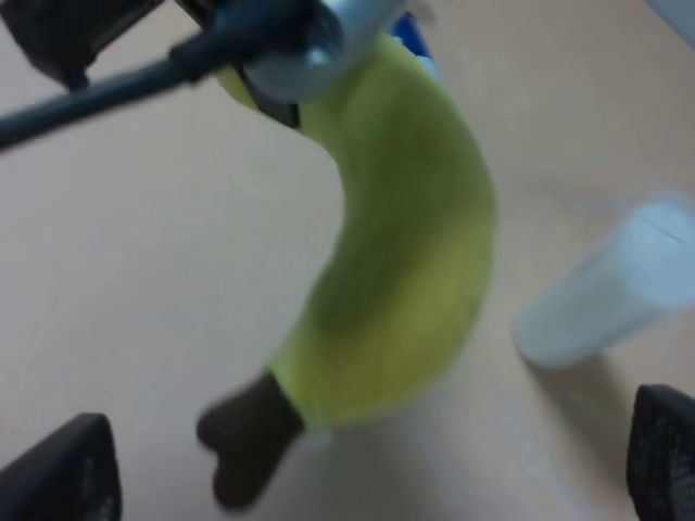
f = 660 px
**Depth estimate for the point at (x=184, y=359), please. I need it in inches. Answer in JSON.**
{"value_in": 16}

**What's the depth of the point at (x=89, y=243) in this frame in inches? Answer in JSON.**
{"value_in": 16}

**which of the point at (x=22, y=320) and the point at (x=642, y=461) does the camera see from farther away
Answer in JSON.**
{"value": "point at (x=22, y=320)"}

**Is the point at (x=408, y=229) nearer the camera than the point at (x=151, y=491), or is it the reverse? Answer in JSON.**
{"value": "point at (x=408, y=229)"}

